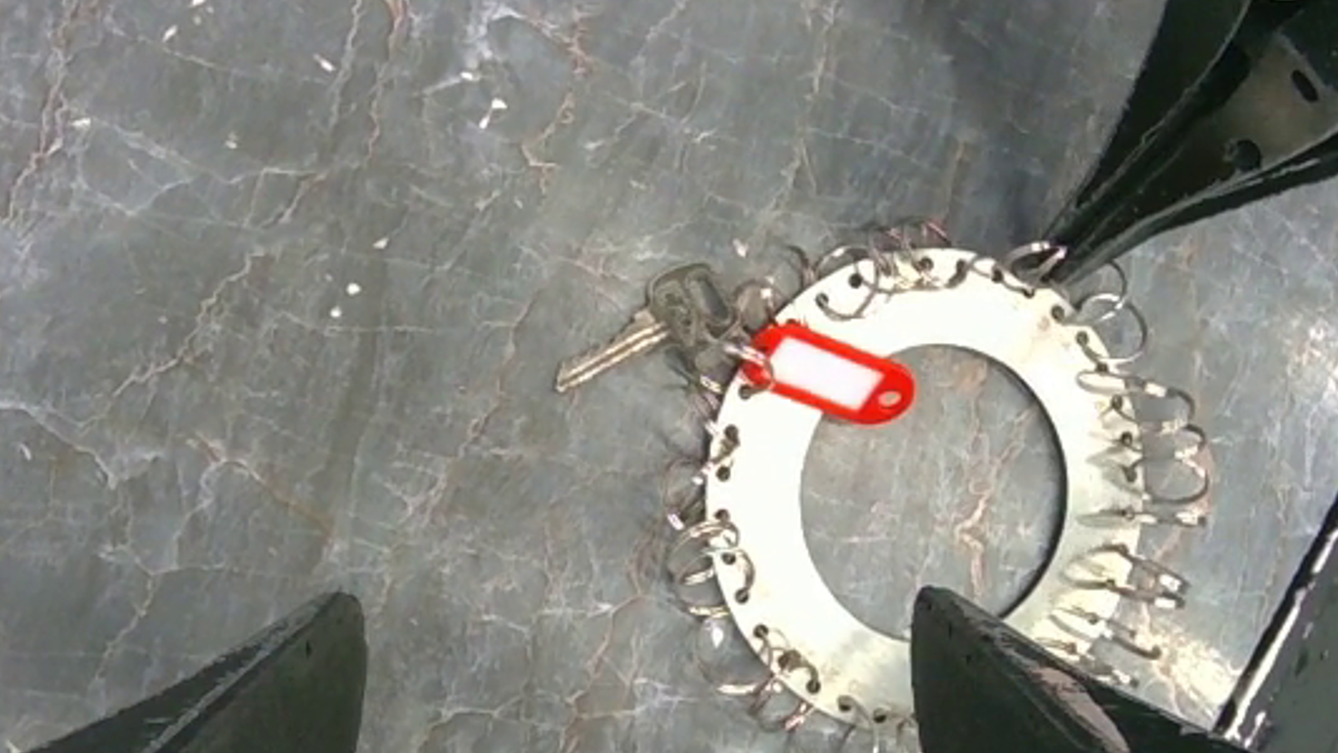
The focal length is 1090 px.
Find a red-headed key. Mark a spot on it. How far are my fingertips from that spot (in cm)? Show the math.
Where the fingertips would meet: at (633, 618), depth ≈ 14.9 cm
Red-headed key: at (827, 372), depth ≈ 28.9 cm
Forward = object depth − fingertip depth = 28.9 − 14.9 = 14.0 cm
Right of the fingertips ≈ 5.0 cm
Down from the fingertips ≈ -4.8 cm
Distance = √(forward² + right² + down²) = √(14.0² + 5.0² + (-4.8)²) = 15.6 cm
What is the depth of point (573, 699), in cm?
28.8
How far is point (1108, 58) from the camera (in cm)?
32.5
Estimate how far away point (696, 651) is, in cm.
29.6
